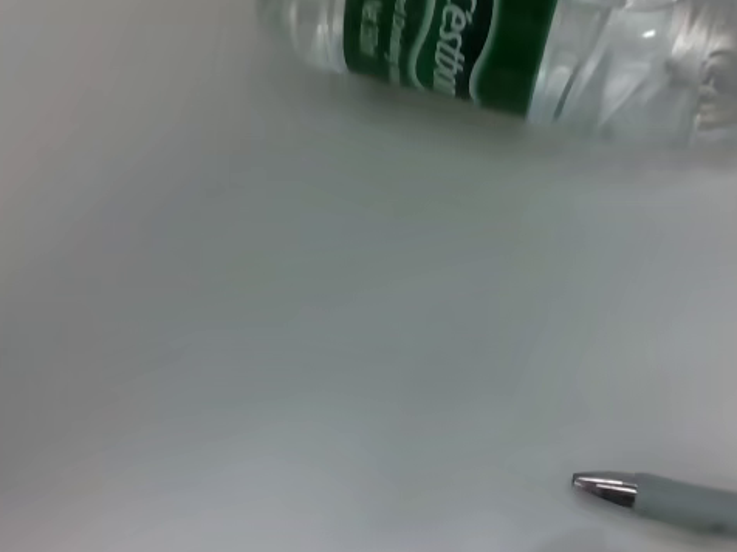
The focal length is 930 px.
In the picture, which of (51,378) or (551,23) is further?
(51,378)

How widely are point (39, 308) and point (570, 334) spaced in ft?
0.511

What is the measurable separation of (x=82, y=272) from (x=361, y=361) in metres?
0.088

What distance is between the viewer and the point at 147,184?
29.3 centimetres

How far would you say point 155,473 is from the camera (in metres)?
0.264

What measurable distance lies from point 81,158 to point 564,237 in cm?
15.0

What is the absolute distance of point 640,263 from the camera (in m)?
0.272

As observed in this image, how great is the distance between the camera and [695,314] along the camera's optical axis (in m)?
0.265

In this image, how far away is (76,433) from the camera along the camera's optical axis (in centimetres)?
27.0

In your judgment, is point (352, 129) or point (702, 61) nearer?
point (702, 61)

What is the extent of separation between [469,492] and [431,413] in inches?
0.95

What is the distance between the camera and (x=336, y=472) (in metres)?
0.260

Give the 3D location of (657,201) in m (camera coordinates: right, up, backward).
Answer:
(0.086, 0.022, -0.277)

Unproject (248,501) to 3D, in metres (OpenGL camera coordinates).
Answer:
(-0.033, -0.062, -0.260)

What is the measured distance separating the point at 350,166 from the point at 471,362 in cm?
7.2

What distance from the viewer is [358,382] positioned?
26.8cm

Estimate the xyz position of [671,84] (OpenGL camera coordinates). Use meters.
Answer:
(0.081, 0.051, -0.249)

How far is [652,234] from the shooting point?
27.4cm

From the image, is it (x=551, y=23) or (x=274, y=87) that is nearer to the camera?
(x=551, y=23)

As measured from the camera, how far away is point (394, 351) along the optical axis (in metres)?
0.269

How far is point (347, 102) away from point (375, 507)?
12.5 centimetres
